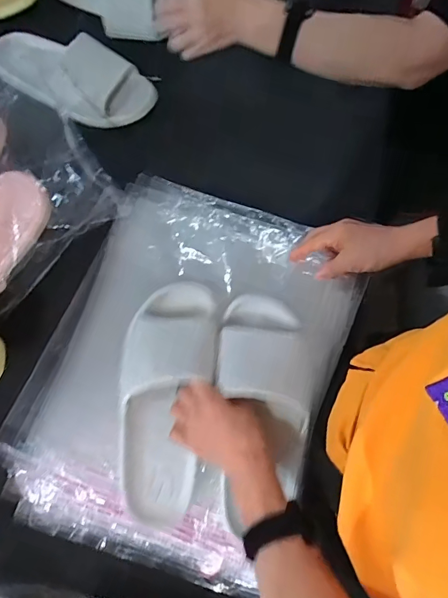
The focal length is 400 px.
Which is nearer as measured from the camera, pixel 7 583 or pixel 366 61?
pixel 7 583

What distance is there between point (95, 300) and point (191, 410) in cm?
19.2

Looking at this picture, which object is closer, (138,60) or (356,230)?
(356,230)

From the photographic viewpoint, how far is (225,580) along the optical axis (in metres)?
0.427

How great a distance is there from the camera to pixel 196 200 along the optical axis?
536 mm

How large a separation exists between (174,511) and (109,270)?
0.980ft

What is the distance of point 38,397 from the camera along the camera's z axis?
46.0 cm

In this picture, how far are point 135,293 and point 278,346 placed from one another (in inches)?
7.56

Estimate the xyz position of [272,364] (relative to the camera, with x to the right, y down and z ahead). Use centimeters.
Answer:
(5.3, 7.2, 42.8)

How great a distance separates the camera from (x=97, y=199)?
474 mm

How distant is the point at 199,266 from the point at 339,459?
288mm

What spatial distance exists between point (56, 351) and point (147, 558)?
0.260 m

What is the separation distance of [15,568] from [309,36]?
74.2 centimetres

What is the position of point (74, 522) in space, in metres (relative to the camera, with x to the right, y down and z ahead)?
(-0.168, 0.252, 0.436)

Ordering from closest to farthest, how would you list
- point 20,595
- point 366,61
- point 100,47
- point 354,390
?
point 354,390
point 20,595
point 366,61
point 100,47

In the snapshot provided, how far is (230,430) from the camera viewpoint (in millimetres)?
380

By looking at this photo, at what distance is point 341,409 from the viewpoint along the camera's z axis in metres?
0.377

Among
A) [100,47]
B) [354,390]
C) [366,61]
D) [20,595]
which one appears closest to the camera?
[354,390]

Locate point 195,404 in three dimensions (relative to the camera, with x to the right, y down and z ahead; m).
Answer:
(-0.029, 0.108, 0.402)

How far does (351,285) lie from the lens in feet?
1.665

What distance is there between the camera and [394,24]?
20.40 inches

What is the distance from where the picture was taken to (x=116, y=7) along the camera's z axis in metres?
0.652

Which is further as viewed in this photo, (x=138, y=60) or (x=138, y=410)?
(x=138, y=60)
